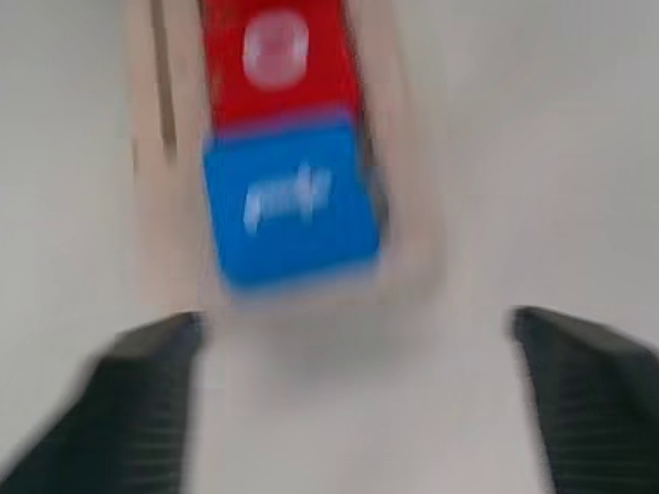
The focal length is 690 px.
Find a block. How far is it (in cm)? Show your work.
Location: (292, 207)
Endpoints: (211, 222), (369, 187)
Span in the image = sqrt((369 - 211)**2 + (222 - 187)**2) = 162 px
Actual span ~ 2.9 cm
Depth = focal length * actual span / span in the image = 690 * 2.9 / 162 = 12.4 cm
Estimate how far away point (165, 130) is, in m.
0.150
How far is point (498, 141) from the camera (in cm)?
15.9
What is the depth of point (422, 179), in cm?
15.2
